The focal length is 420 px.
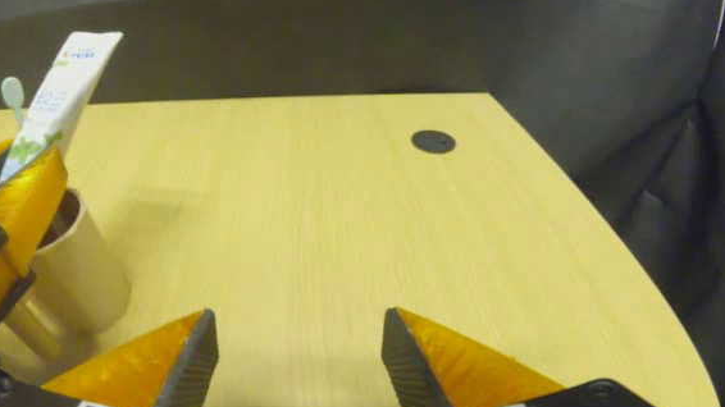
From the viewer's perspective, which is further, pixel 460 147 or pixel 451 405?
pixel 460 147

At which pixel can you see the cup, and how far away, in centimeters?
(83, 275), 21.7 centimeters

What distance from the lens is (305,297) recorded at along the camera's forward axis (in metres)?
0.292

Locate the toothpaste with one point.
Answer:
(60, 97)

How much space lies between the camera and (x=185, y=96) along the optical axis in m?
0.536

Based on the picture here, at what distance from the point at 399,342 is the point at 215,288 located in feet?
0.621

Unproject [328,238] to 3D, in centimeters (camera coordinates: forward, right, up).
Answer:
(34.2, -2.7, -3.2)

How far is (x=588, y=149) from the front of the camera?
2.155 feet

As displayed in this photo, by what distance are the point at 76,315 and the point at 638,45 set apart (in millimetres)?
786

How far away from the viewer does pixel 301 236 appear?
34.1cm

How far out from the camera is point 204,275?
298 millimetres

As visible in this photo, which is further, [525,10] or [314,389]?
[525,10]

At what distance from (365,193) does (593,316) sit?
0.780ft

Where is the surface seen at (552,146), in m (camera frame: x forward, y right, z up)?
(0.652, 0.322, 0.101)

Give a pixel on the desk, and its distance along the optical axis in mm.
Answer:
(302, 206), 372 mm

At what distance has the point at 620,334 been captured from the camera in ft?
0.868

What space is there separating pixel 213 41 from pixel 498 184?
15.61 inches

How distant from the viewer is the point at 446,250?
0.338 m

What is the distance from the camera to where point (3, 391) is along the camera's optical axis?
0.196 ft

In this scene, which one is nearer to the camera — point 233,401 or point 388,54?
point 233,401
